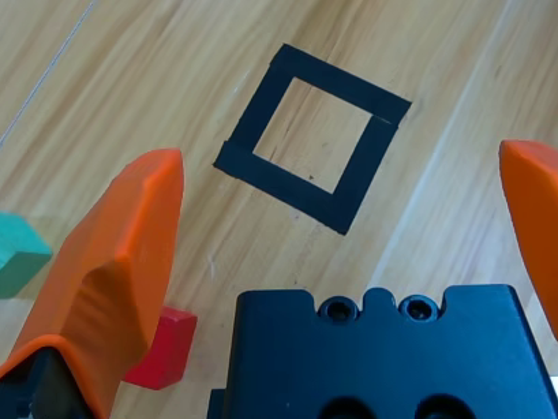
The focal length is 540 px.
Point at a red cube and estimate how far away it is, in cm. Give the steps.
Pixel: (161, 369)
Edges: (147, 387), (189, 312)
Apparent span = √((189 - 147)² + (387 - 312)²) = 86 px
Actual span ≈ 4.7 cm
Depth = focal length · actual span / apparent span = 540 · 4.7 / 86 = 29.5 cm
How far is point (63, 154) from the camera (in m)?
0.39
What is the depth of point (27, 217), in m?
0.38
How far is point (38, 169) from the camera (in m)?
0.39
